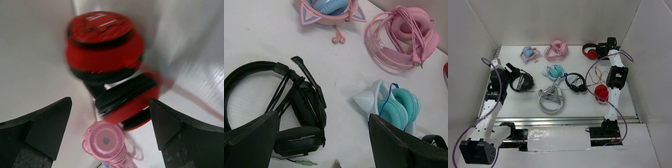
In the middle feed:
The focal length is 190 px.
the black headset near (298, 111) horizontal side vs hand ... Left
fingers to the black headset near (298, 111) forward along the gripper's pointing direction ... 11.0 cm
